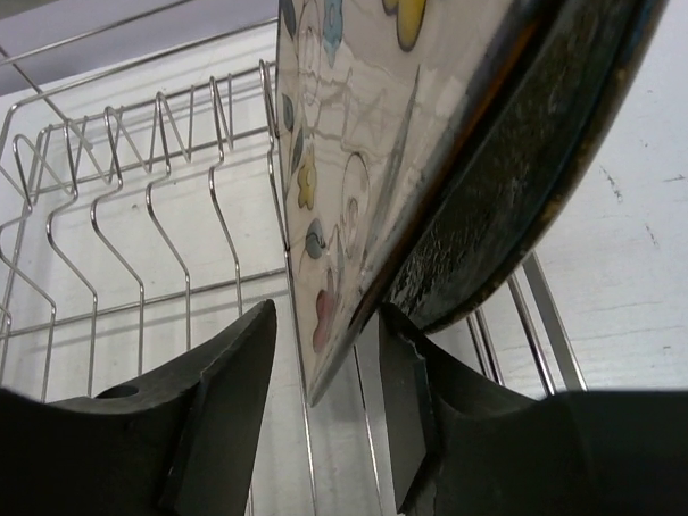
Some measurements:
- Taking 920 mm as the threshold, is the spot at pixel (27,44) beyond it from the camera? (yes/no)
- No
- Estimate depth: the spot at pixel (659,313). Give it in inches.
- It's about 8.7 in away.
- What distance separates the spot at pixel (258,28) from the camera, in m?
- It's about 0.380 m away.
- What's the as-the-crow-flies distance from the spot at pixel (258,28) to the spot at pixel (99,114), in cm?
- roughly 15.4 cm
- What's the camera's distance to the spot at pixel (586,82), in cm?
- Estimated at 6.3 cm.
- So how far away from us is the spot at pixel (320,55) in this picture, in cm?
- Approximately 17.5 cm.
